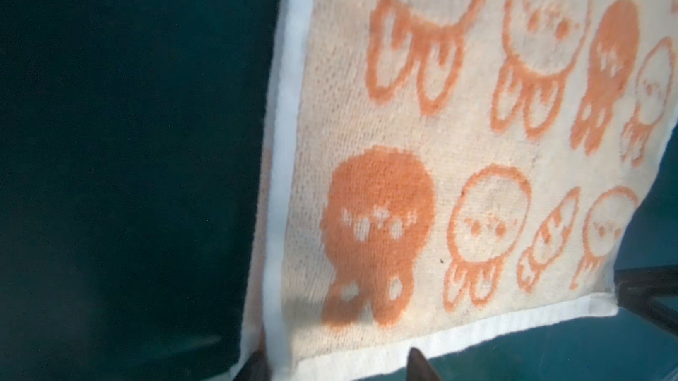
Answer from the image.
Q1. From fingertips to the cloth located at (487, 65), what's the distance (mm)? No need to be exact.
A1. 106 millimetres, roughly.

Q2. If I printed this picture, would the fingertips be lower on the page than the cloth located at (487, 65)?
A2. Yes.

